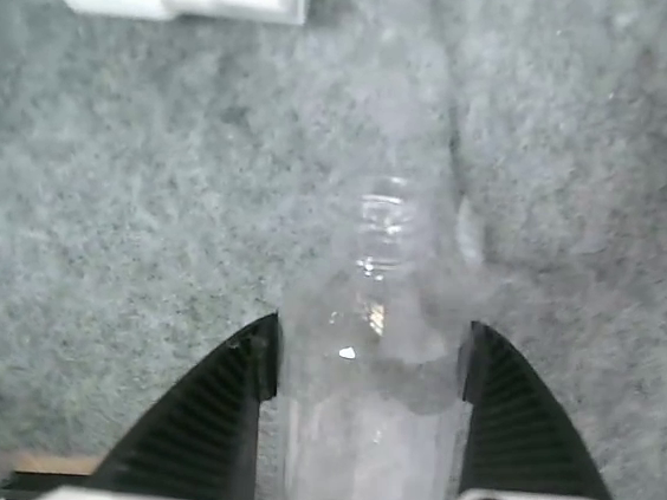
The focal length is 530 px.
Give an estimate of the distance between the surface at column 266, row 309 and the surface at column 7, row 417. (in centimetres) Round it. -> Roughly 9cm in a straight line.
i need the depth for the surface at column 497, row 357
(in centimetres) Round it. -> Roughly 12cm from the viewpoint.
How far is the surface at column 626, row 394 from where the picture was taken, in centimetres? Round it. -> It's roughly 15cm from the lens.
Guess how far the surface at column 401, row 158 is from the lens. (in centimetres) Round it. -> About 12cm from the camera.
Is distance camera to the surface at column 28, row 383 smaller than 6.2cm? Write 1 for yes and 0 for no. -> 0
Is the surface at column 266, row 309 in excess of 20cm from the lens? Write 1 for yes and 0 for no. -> 0
